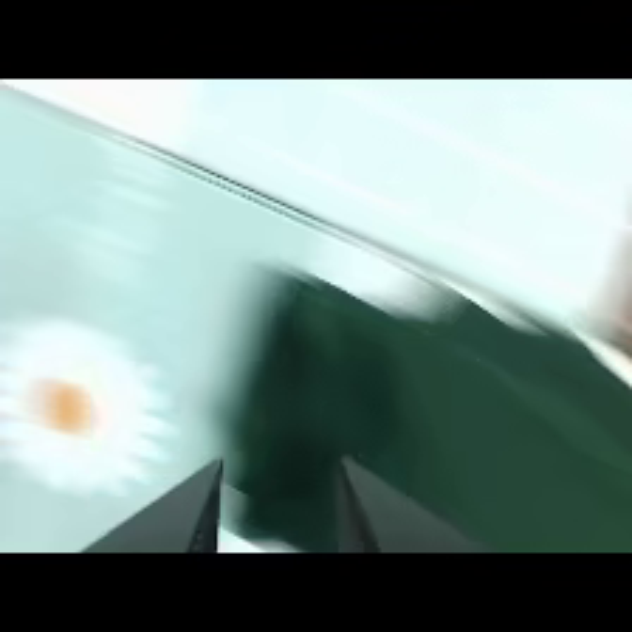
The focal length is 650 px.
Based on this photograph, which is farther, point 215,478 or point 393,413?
point 393,413

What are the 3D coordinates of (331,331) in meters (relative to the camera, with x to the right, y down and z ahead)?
(0.038, -0.013, 0.431)

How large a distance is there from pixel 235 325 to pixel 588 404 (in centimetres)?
23.6

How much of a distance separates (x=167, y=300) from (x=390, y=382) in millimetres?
159

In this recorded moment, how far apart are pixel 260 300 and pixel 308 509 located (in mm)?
146

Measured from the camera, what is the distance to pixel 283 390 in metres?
0.437

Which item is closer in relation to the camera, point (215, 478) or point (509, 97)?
point (215, 478)

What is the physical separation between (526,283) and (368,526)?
313mm

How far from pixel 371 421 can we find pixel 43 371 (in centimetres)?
22.7

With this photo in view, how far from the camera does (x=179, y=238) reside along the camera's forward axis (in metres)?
0.429

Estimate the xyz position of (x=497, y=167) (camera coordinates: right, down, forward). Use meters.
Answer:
(0.145, -0.119, 0.418)

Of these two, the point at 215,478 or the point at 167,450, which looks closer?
the point at 215,478

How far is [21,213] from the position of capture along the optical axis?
17.10 inches

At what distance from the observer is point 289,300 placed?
0.431 metres

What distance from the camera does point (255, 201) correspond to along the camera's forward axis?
42.5 centimetres

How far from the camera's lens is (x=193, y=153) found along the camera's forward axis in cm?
42.2

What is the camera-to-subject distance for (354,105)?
1.372ft

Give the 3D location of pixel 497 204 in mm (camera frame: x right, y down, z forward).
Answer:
(145, -95, 420)

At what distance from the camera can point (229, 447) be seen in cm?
44.3

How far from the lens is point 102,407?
44.7cm
